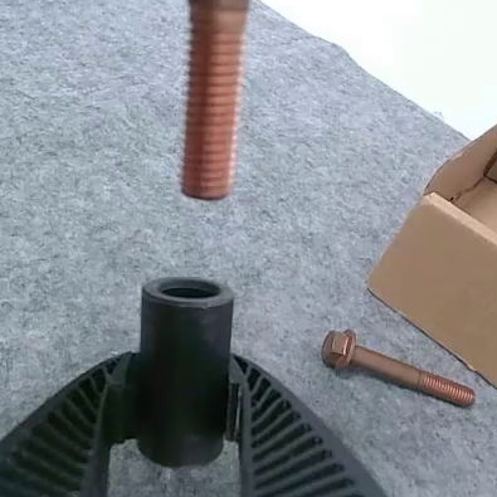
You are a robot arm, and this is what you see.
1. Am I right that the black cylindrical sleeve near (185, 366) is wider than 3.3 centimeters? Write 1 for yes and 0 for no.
0
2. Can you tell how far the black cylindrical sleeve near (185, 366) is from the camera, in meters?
0.119 meters
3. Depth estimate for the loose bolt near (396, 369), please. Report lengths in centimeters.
26.4 centimeters
